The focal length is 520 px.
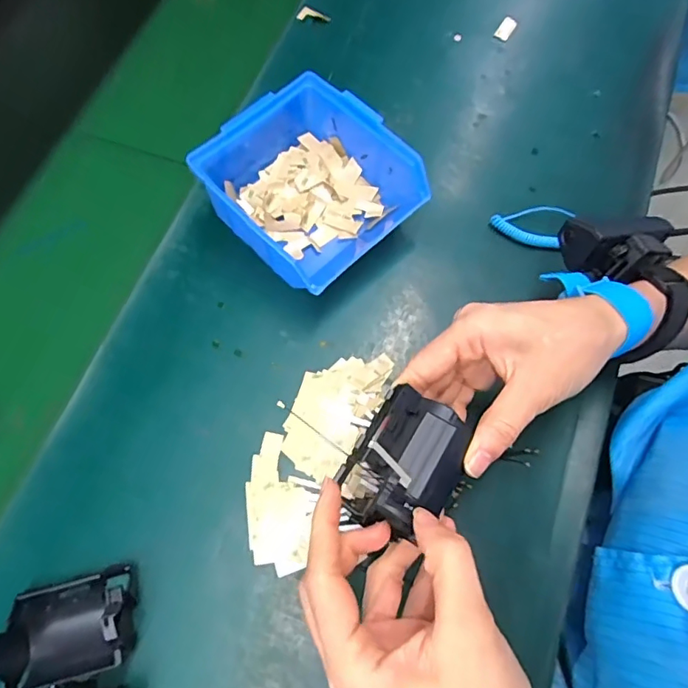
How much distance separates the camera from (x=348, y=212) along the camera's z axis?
41.6 cm

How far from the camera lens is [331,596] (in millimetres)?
217

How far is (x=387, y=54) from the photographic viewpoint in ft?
1.543

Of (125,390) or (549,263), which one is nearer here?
(125,390)

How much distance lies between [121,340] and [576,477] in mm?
334

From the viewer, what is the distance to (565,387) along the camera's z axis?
0.272 metres

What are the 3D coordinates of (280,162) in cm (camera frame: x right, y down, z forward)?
(-5.1, -14.8, 42.3)

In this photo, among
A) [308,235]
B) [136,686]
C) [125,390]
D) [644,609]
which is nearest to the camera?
[644,609]

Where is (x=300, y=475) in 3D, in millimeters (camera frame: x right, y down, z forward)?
(-29, 88, 350)

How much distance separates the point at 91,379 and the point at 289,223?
0.611 ft

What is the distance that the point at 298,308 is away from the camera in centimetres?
39.3

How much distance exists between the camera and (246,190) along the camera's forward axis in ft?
1.364

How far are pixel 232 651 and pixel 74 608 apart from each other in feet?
0.319

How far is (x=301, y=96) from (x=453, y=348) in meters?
0.248

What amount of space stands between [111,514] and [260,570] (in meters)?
0.104

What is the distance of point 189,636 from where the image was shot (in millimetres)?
316

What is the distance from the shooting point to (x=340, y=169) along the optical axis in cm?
42.8

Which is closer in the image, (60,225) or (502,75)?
(60,225)

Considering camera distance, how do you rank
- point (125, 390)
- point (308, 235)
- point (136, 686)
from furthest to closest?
point (308, 235)
point (125, 390)
point (136, 686)

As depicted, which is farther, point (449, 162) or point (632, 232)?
point (449, 162)

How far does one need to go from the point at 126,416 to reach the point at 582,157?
421mm

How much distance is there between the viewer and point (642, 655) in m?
0.243

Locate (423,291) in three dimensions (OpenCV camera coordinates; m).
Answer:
(0.062, -0.041, 0.404)
